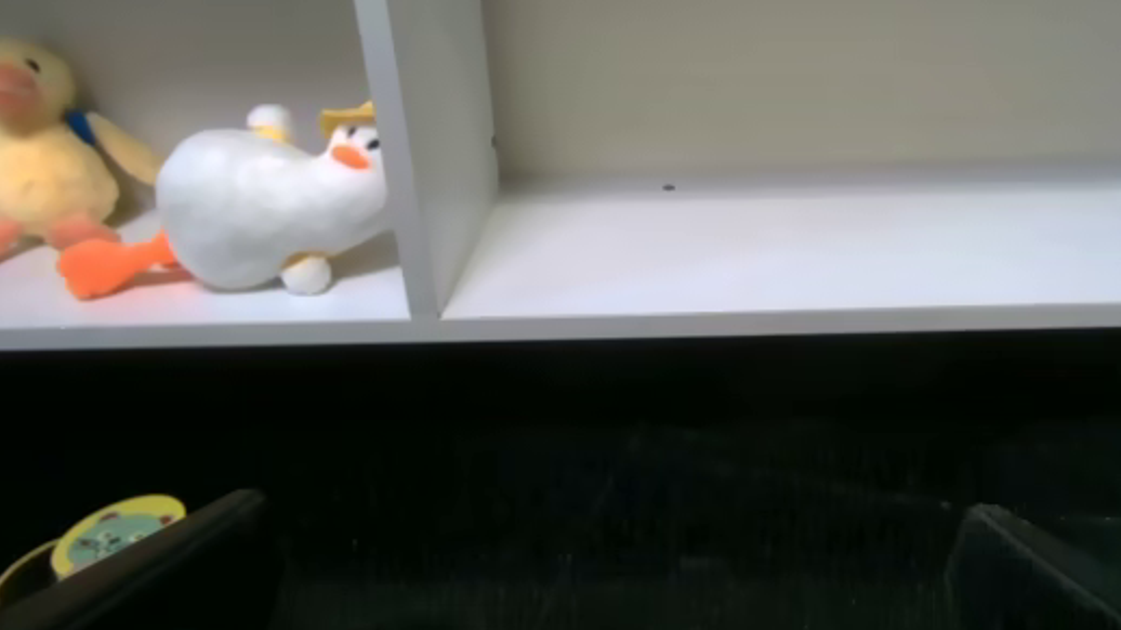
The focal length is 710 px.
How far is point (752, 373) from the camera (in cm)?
43.0
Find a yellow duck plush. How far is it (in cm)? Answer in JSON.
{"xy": [29, 152], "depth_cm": 38.1}
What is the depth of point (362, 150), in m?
0.339
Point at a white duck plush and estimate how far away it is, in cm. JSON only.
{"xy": [265, 206], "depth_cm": 33.1}
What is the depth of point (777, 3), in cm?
44.6
